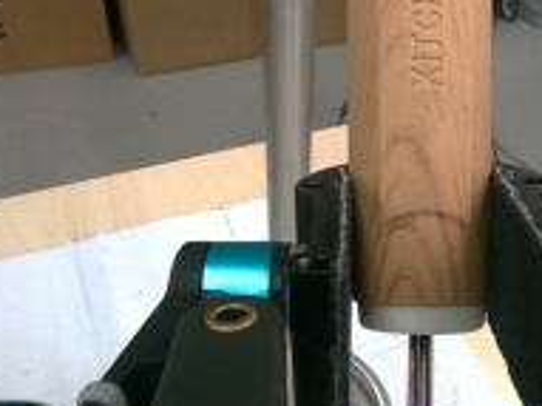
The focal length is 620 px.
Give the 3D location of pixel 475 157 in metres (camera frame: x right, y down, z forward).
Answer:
(0.033, -0.007, 0.097)

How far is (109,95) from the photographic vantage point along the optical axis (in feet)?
6.024

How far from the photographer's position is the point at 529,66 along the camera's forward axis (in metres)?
1.949

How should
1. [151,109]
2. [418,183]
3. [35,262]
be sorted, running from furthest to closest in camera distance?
[151,109] → [35,262] → [418,183]

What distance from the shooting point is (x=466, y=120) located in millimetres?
96

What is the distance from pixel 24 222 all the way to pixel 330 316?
1.837 feet

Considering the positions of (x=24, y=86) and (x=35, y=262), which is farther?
(x=24, y=86)

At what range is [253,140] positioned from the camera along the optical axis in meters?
1.692

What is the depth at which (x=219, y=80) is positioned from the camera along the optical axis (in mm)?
1891

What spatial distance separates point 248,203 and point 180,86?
53.50 inches

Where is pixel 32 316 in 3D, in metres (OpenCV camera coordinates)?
(-0.177, 0.085, 0.493)

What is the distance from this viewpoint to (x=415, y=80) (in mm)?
97

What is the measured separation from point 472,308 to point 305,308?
34 mm

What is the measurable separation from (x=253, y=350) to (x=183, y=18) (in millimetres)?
1866

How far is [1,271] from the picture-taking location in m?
0.525

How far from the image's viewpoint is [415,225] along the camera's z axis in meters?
0.097

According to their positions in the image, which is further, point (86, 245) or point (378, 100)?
point (86, 245)

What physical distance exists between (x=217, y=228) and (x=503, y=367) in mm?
266

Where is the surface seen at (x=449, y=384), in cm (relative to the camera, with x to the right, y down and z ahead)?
(13.0, 13.2, 43.7)

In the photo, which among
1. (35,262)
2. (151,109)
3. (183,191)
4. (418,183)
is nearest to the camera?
(418,183)

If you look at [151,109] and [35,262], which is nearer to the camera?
[35,262]

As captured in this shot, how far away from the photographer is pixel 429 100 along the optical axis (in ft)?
0.317

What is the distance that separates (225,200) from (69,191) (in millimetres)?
149
